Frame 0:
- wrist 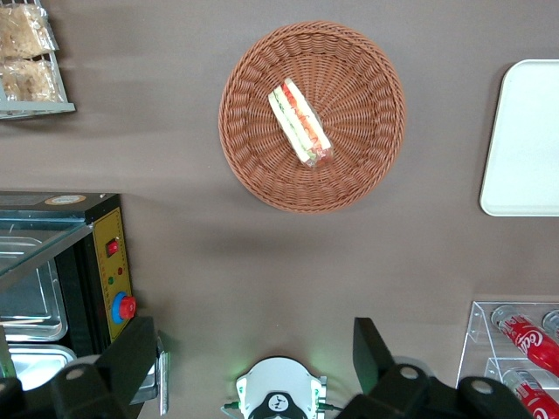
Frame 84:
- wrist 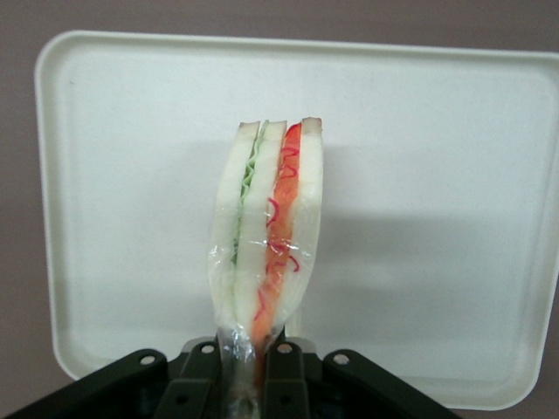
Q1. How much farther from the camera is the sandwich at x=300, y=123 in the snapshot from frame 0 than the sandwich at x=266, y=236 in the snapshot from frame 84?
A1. 362 mm

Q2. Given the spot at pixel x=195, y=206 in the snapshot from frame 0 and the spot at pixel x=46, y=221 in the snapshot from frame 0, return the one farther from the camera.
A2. The spot at pixel x=195, y=206 in the snapshot from frame 0

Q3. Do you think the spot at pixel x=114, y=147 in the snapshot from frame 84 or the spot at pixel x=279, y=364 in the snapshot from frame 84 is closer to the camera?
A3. The spot at pixel x=279, y=364 in the snapshot from frame 84

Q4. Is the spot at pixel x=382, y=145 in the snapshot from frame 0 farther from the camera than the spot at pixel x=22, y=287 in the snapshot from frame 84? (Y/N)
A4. Y

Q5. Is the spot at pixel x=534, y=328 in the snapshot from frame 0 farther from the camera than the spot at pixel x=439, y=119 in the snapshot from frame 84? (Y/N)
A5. Y

